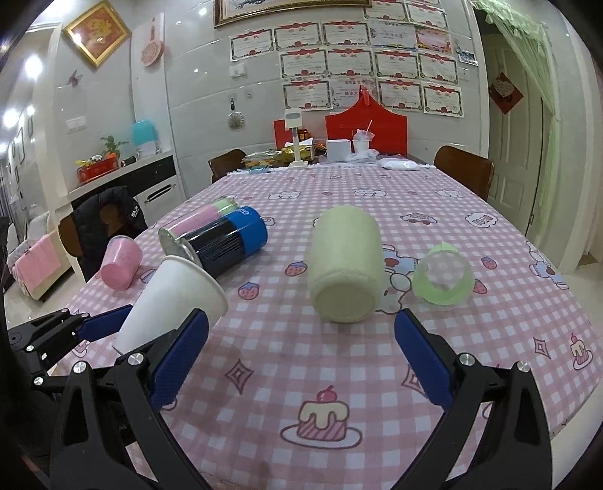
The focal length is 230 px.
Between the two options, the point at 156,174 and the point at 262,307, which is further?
the point at 156,174

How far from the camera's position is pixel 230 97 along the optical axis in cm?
116.6

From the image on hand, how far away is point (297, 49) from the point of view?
0.973m

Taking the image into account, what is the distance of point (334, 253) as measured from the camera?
0.631ft

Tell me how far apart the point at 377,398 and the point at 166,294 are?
0.550 feet

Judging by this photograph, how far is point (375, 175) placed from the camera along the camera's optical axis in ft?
2.192

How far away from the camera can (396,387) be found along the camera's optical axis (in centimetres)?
14.3

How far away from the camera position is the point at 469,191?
0.503 metres

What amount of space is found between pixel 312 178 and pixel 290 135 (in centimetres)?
57.7

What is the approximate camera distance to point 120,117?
1.092 m

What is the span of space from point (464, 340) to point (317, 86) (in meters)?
1.349

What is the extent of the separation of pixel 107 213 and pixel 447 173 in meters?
1.516

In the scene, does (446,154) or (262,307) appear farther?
(446,154)

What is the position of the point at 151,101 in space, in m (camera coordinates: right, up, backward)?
(-1.067, 1.036, -1.172)

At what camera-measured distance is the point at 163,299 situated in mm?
136

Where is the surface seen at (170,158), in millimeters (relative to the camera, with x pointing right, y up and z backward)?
(-903, 610, -1360)

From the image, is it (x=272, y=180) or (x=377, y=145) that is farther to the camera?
(x=377, y=145)

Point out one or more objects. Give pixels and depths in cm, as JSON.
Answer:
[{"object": "pink checked tablecloth", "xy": [338, 377], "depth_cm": 16.0}, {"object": "blue-and-black can", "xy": [222, 240], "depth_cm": 27.1}, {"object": "pink cup", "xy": [121, 262], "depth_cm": 26.2}, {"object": "pale green cup", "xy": [345, 263], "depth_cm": 18.0}]
